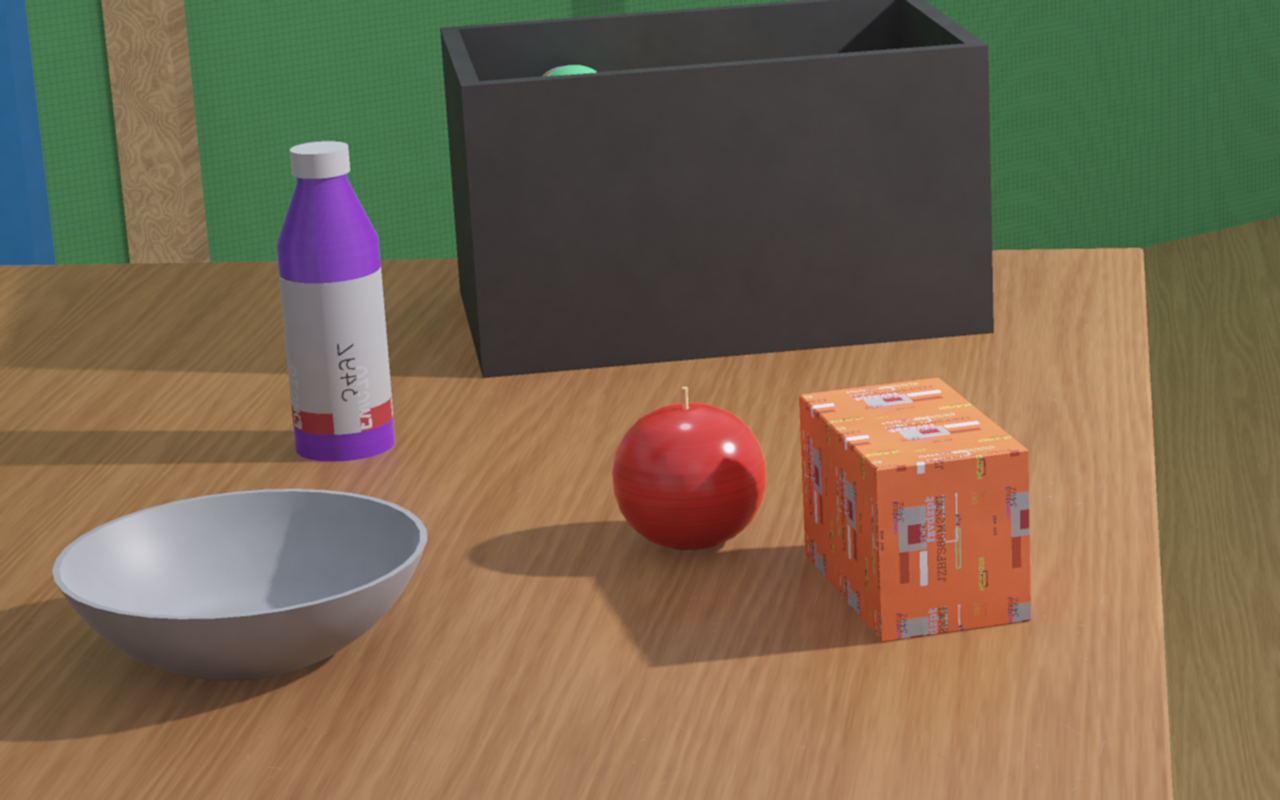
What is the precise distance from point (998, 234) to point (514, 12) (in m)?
1.08

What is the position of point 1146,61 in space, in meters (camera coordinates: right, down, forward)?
(0.911, -0.609, 5.216)

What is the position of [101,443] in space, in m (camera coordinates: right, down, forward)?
(-0.294, 0.024, 1.585)

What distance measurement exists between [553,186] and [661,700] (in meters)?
0.50

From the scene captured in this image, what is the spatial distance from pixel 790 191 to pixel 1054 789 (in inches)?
24.46

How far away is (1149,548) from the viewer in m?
1.34

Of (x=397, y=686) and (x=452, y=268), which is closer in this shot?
(x=397, y=686)

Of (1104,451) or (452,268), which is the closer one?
(1104,451)

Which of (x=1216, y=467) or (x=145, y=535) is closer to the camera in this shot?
(x=145, y=535)

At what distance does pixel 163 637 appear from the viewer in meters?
1.20

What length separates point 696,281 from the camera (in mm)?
1664

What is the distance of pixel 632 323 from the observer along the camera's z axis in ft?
5.47

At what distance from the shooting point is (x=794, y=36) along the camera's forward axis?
1.82 m

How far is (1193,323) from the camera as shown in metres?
4.82

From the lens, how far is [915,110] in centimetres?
165.1

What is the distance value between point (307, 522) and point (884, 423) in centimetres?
27.1

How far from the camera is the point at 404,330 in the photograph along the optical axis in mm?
1772

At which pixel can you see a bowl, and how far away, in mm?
(240,576), 1331 mm
